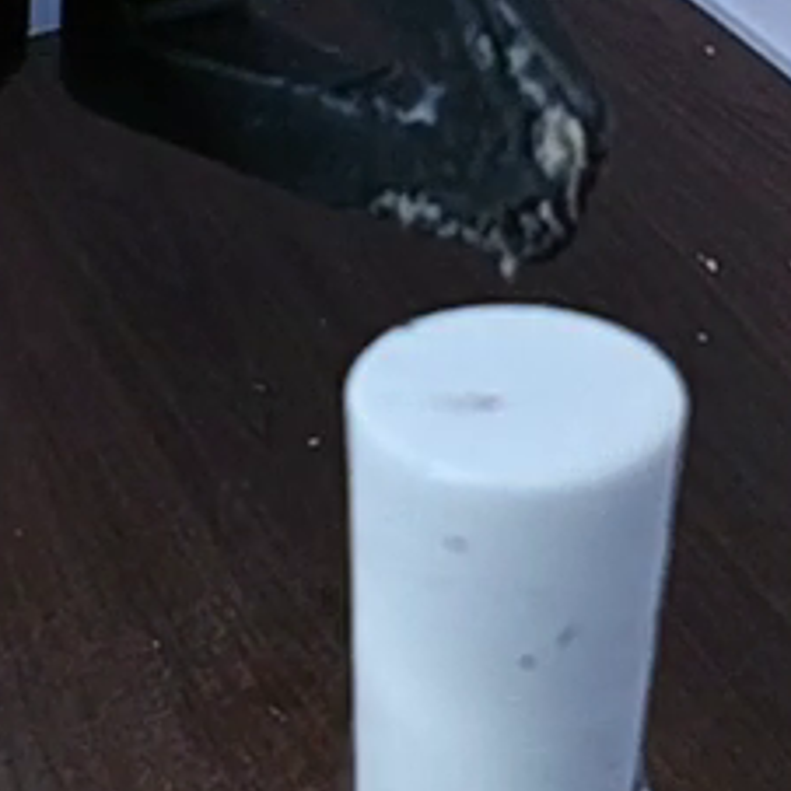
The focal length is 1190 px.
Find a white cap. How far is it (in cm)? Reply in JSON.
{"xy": [516, 432], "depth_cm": 5.1}
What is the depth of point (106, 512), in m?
0.47
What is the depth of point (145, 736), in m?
0.40
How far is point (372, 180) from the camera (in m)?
0.10
